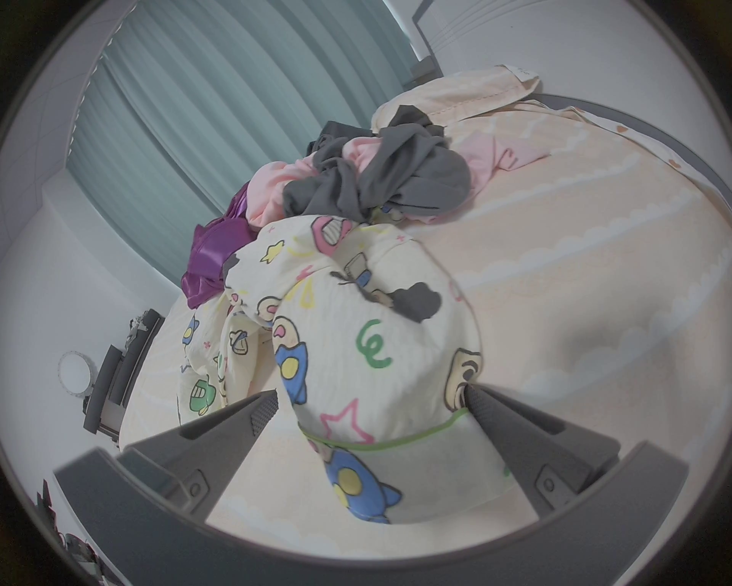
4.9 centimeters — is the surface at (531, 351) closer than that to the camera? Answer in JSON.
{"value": false}

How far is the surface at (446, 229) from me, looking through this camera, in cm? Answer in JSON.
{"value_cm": 16.0}

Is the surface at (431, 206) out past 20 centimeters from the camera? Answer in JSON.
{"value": false}

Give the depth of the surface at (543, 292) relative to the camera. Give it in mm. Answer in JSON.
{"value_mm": 90}

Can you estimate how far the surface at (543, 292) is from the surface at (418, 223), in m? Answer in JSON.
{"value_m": 0.125}

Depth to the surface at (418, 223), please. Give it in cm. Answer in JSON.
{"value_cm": 18.2}

